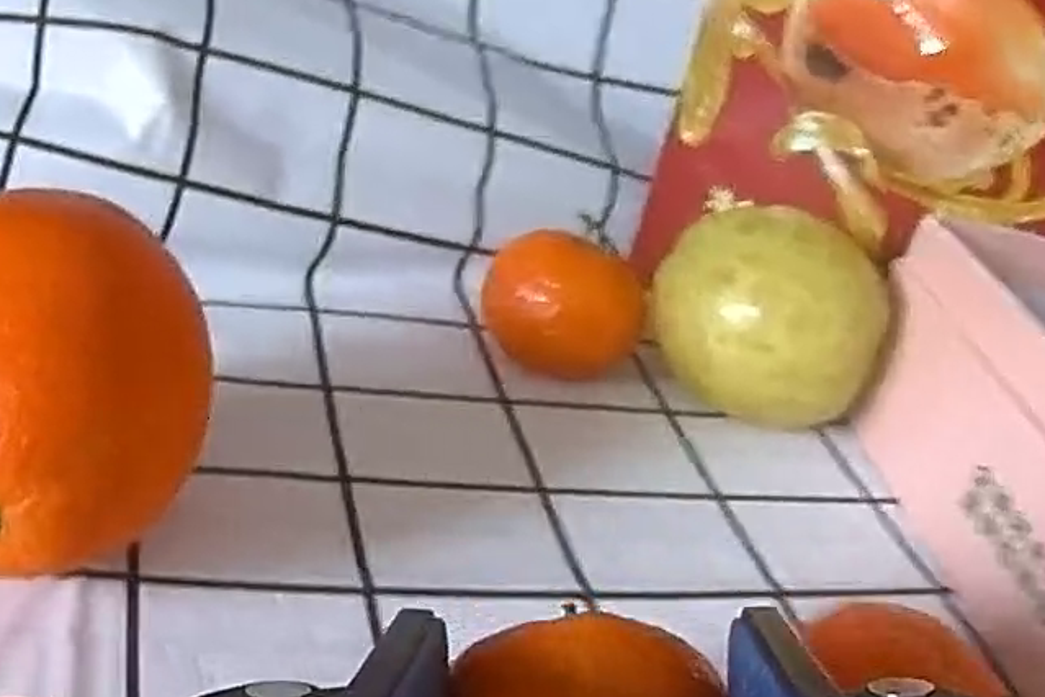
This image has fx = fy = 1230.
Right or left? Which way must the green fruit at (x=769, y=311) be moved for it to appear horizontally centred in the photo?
Left
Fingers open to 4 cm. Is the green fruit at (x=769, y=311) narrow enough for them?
No
